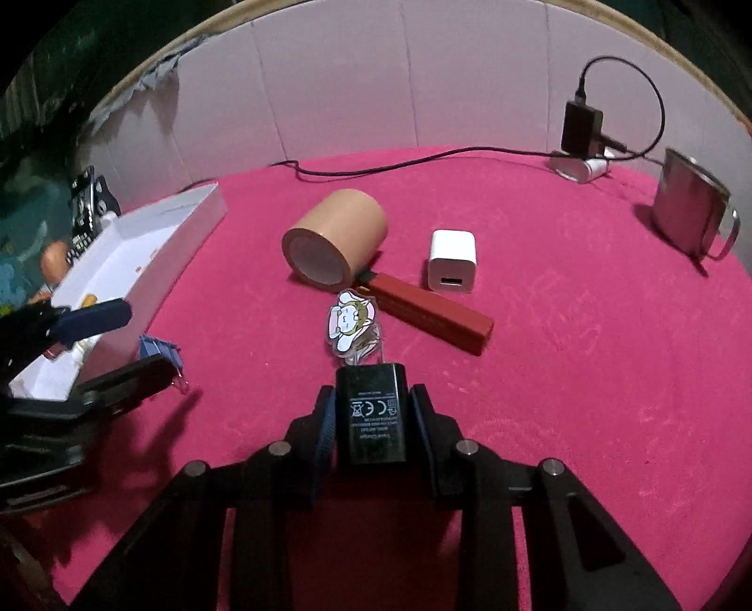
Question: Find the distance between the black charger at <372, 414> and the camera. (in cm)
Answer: Roughly 10.6cm from the viewpoint.

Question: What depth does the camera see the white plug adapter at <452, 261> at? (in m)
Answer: 0.150m, roughly.

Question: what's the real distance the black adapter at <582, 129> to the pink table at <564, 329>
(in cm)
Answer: Straight line: 25.7cm.

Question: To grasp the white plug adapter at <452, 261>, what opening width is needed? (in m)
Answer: About 0.026m.

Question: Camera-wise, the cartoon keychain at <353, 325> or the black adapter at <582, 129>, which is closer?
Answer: Should be the cartoon keychain.

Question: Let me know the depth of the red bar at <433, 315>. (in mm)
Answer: It's 140mm away.

